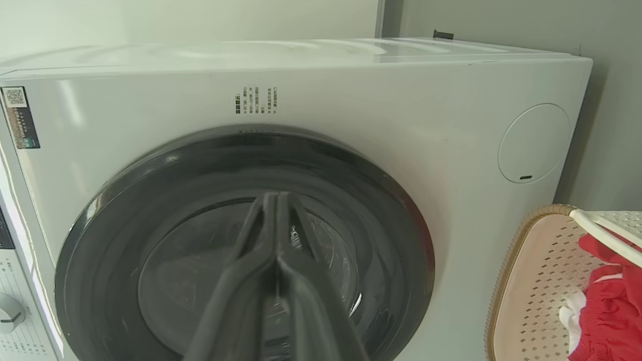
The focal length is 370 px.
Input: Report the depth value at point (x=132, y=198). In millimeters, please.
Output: Somewhere near 388 millimeters.
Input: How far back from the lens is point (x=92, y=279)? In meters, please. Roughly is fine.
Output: 0.41 meters, roughly.
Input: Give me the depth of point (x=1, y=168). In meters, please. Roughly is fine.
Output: About 0.39 meters from the camera.
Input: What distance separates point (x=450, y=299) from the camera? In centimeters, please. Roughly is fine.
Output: 58 centimeters or so.
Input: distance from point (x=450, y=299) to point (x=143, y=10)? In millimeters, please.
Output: Just about 934 millimeters.
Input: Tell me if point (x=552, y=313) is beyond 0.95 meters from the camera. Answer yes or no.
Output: No.
